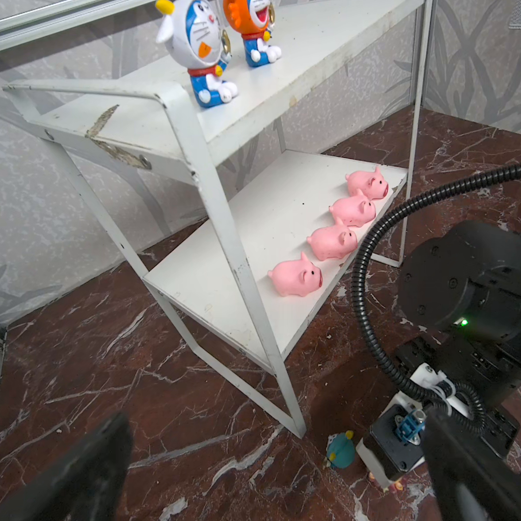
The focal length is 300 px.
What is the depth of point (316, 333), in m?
0.440
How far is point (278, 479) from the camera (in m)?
0.330
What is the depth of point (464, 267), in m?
0.176
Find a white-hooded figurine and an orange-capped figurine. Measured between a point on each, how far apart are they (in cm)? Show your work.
White-hooded figurine: at (191, 34), depth ≈ 13.7 cm
Orange-capped figurine: at (250, 13), depth ≈ 17.4 cm
Offset across the image ≈ 4.4 cm
Depth offset = 17.4 - 13.7 = 3.7 cm
Straight-line distance = √(offset across the image² + depth offset²) = √(4.4² + 3.7²) = 5.7 cm
